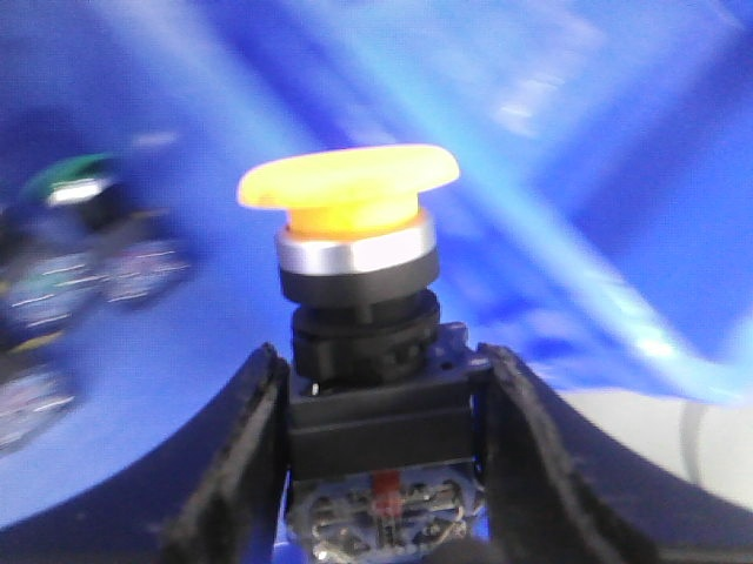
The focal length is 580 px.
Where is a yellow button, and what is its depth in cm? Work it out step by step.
Position in the image: (351, 193)
Edge pixels: (246, 205), (447, 183)
Apparent size = sqrt((447 - 246)^2 + (205 - 183)^2) = 202 px
Real size: about 3.5 cm
Depth = focal length * real size / apparent size = 580 * 3.5 / 202 = 10.0 cm
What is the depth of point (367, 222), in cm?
9.9
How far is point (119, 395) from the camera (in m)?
0.294
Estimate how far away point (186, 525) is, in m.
0.060
